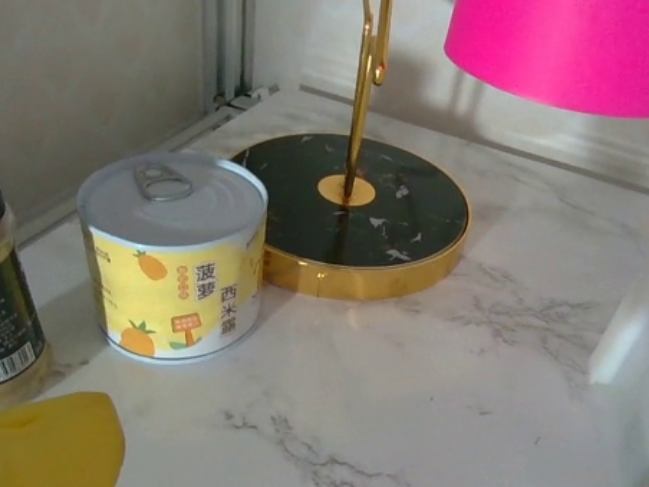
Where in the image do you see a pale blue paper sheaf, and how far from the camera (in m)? No pale blue paper sheaf in this image.
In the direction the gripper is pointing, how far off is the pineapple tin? Around 0.113 meters.
